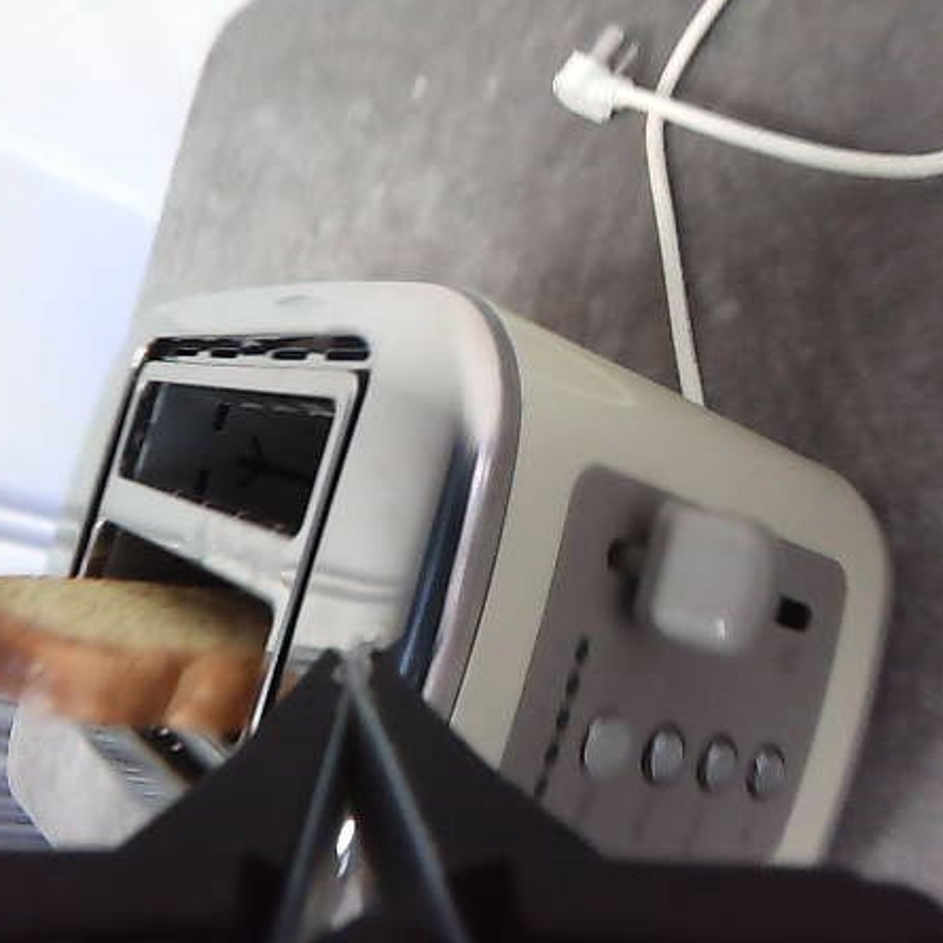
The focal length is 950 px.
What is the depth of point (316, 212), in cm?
70.5
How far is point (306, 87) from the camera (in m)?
0.779
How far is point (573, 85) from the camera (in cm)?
45.9
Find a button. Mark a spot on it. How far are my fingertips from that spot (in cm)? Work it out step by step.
Where the fingertips would meet: pixel (363, 668), depth ~ 13.4 cm
Button: pixel (664, 755), depth ~ 22.8 cm
Forward = object depth - fingertip depth = 22.8 - 13.4 = 9.4 cm
Right of the fingertips ~ 7.1 cm
Down from the fingertips ~ 3.9 cm
Distance = sqrt(forward**2 + right**2 + down**2) = sqrt(9.4**2 + 7.1**2 + 3.9**2) = 12.4 cm
